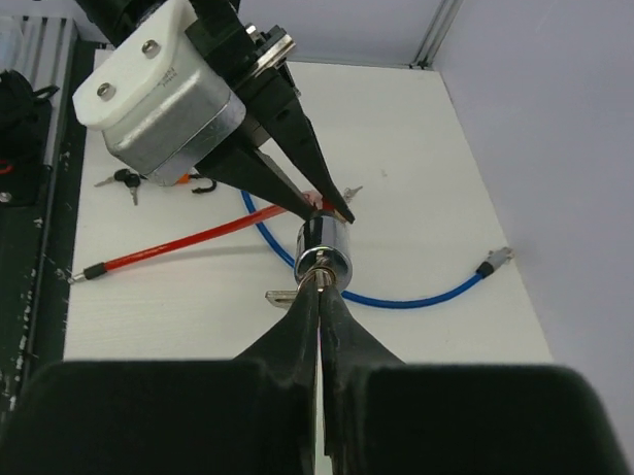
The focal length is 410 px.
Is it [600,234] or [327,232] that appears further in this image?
[600,234]

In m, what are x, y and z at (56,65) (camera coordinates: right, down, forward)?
(-0.448, -0.296, 0.698)

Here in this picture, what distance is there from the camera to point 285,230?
0.64 meters

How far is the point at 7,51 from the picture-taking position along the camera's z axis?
691 millimetres

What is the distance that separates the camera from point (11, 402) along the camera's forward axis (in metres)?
0.46

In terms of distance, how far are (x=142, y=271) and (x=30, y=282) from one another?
13.7 centimetres

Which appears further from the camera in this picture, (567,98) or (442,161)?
(442,161)

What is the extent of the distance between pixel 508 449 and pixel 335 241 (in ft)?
0.46

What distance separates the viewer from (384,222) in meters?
0.69

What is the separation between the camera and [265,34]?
182 millimetres

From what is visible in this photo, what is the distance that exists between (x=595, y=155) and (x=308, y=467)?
62.7 cm

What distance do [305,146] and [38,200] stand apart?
0.53 metres

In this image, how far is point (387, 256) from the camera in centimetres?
65.6

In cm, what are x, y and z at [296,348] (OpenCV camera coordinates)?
(-0.4, 2.4, 8.6)

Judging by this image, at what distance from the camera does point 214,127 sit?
136 mm

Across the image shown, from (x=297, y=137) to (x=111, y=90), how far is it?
97mm

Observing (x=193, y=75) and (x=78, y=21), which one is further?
(x=78, y=21)

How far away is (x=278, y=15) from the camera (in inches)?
31.86

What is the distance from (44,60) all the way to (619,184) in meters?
0.91

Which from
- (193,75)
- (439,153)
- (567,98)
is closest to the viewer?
(193,75)

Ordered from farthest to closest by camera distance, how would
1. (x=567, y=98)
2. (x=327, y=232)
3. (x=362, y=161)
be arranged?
1. (x=362, y=161)
2. (x=567, y=98)
3. (x=327, y=232)

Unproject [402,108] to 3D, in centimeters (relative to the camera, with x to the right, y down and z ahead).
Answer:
(17.6, -26.4, 82.8)

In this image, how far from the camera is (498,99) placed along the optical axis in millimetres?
724
